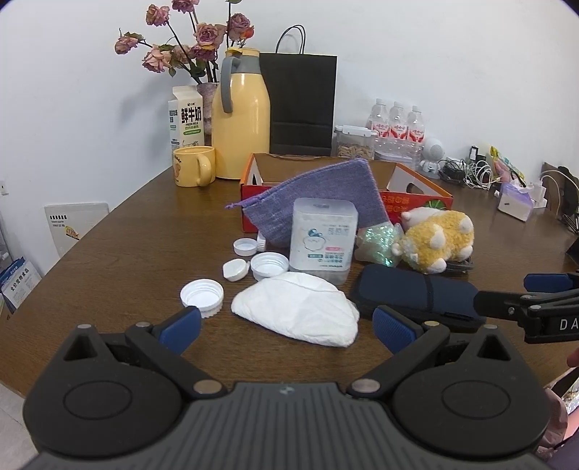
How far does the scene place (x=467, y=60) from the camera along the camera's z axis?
0.634m

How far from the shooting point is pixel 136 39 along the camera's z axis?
1.574 feet

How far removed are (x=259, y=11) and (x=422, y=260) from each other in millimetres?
829

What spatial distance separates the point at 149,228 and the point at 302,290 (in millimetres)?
274

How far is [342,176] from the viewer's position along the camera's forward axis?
9.79 inches

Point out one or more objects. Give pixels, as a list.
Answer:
- pink sleeve [557,419]

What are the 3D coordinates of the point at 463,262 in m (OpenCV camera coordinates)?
(0.227, 0.027, 0.295)

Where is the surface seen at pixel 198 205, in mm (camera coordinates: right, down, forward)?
(-162, -67, 474)

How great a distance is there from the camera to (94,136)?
29.99 inches

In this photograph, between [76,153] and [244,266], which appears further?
[76,153]

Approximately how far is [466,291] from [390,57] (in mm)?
783

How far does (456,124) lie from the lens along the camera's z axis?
76.1cm

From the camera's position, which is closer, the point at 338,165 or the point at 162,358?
the point at 162,358

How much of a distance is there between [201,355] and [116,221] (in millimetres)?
335

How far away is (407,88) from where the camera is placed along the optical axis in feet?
2.345

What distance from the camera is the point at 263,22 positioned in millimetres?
619

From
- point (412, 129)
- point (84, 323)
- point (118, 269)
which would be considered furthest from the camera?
point (412, 129)

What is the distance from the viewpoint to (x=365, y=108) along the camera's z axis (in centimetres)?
75.8
